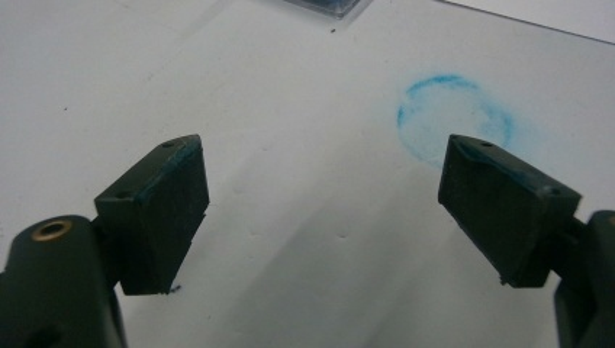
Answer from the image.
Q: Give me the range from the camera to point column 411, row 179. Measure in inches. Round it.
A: 5
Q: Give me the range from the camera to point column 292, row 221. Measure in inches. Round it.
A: 5
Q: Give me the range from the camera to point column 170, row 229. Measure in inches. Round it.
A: 3
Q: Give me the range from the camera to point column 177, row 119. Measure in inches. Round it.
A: 7
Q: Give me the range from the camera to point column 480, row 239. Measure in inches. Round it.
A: 3
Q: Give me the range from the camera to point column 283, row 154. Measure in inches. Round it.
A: 6
